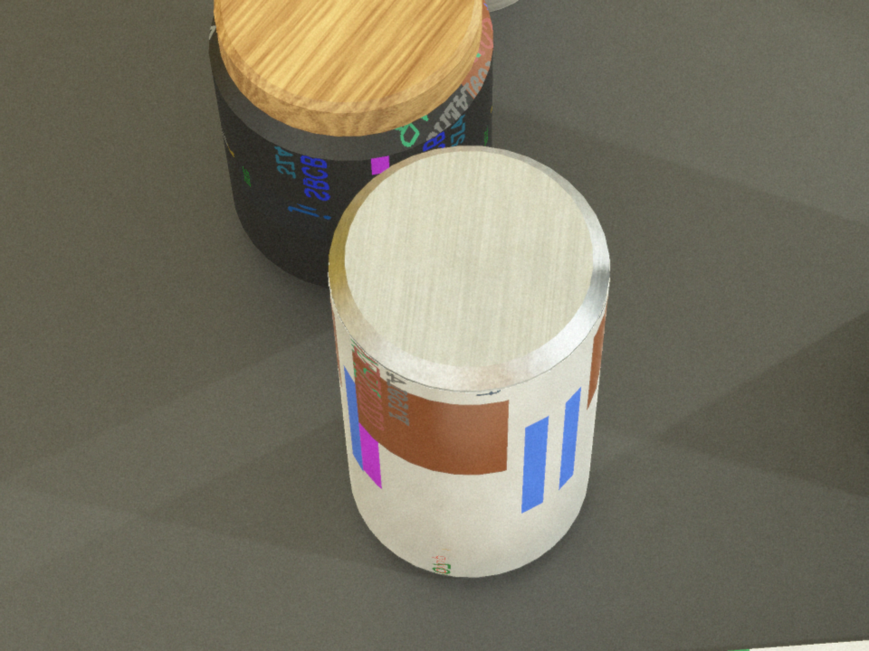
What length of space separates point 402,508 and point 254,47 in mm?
125

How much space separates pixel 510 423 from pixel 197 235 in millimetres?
171

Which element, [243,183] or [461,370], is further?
[243,183]

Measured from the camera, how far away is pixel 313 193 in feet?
2.105

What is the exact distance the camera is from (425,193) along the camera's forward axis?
567 millimetres

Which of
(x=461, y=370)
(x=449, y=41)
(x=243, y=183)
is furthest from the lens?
(x=243, y=183)

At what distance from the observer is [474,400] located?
551 mm

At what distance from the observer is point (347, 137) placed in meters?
0.623

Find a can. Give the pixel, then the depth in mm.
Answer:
(469, 355), 546 mm

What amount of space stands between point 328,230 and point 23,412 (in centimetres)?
10.2

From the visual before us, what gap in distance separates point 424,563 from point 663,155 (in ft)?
0.499

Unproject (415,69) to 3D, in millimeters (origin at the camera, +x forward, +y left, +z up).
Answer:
(614, 5, 66)

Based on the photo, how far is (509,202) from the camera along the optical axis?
0.565 meters

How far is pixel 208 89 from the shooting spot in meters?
0.727

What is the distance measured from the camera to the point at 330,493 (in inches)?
26.14

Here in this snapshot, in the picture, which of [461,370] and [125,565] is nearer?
[461,370]

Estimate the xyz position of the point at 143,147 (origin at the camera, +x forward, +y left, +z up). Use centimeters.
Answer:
(71.8, 8.7, 5.3)

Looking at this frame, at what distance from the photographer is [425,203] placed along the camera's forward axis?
22.26 inches
